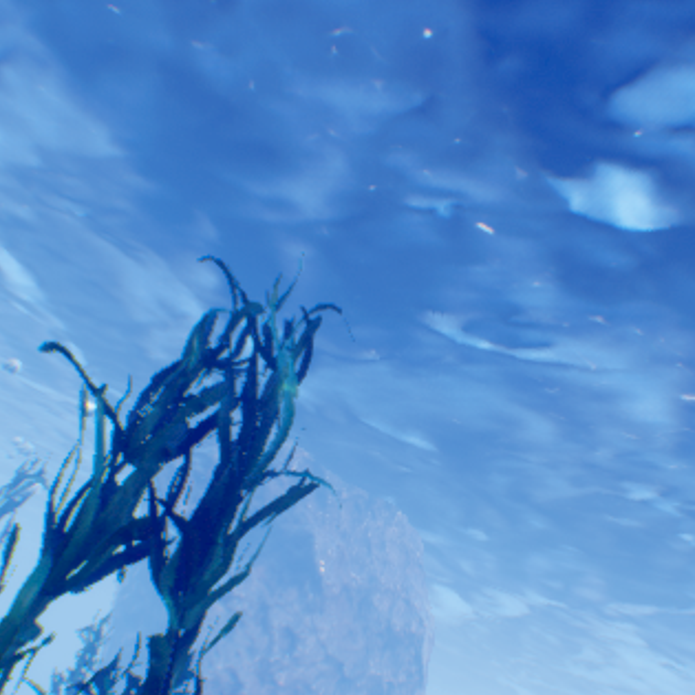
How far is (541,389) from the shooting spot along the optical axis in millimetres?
14258

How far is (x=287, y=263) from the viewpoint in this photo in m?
14.4

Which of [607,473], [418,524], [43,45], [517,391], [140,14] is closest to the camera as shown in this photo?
[140,14]

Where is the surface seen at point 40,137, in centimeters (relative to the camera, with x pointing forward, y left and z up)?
(1448, 563, 373)

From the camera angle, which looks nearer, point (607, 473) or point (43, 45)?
point (43, 45)

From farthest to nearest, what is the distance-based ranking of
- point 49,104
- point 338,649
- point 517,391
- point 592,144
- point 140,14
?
1. point 338,649
2. point 517,391
3. point 49,104
4. point 140,14
5. point 592,144

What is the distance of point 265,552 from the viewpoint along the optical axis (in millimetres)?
20591

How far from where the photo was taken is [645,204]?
9.78 m

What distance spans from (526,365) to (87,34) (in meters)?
9.11

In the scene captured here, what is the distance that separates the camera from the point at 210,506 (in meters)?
5.01

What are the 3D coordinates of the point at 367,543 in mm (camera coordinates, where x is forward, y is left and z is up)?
(22162, -658, -6425)

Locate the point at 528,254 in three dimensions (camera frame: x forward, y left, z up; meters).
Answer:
(11.47, -2.93, 1.42)

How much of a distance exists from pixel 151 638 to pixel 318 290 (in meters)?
10.7

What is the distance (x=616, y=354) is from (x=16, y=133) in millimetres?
11924

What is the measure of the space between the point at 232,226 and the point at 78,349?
34.9 feet

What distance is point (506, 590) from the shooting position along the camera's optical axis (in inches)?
1020

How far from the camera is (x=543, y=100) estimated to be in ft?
30.4

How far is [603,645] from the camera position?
26977mm

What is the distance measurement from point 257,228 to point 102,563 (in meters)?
10.1

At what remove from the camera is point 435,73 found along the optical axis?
381 inches

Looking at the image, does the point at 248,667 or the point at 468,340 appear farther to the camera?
the point at 248,667

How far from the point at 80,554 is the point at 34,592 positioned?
399 millimetres

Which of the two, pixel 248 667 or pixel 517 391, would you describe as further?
pixel 248 667
